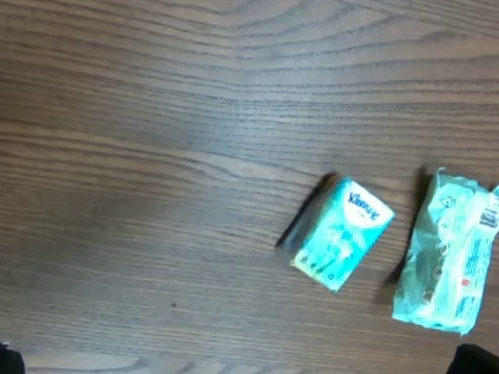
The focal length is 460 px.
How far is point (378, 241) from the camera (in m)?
0.363
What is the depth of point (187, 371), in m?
0.358
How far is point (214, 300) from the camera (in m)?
0.350
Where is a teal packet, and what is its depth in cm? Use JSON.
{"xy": [464, 213], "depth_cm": 34.3}
